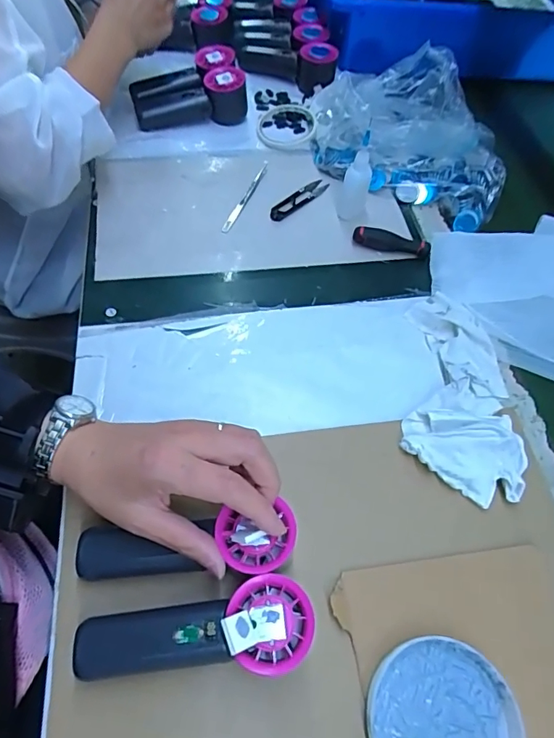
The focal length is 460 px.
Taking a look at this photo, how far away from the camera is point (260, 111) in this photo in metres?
0.70

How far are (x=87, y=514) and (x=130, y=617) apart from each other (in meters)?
0.09

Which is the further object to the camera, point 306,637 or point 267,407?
point 267,407

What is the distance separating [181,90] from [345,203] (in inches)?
11.63

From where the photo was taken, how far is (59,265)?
26.50 inches

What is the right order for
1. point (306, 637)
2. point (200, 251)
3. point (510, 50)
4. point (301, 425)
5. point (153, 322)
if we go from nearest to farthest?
1. point (306, 637)
2. point (301, 425)
3. point (153, 322)
4. point (200, 251)
5. point (510, 50)

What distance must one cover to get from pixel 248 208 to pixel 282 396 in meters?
0.27

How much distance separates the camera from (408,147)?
24.07 inches

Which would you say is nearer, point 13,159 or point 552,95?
point 13,159

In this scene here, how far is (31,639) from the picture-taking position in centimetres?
38.9

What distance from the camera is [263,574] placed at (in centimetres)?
31.2

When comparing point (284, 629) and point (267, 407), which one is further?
point (267, 407)

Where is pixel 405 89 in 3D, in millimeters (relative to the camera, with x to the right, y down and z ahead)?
(184, -401, 665)

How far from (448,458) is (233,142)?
20.07 inches

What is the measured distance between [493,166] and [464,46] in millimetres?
297

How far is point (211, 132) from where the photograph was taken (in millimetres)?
664

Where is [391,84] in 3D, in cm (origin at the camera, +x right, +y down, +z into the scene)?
(16.1, -40.1, 65.4)

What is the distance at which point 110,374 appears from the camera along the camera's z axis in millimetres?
450

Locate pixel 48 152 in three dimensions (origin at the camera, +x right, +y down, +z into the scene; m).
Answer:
(-0.221, -0.210, 0.449)

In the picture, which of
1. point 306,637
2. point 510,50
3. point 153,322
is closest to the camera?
point 306,637

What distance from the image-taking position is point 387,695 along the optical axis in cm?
32.2

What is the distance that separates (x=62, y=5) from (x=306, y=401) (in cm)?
55.0

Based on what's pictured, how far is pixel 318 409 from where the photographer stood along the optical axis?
17.35 inches
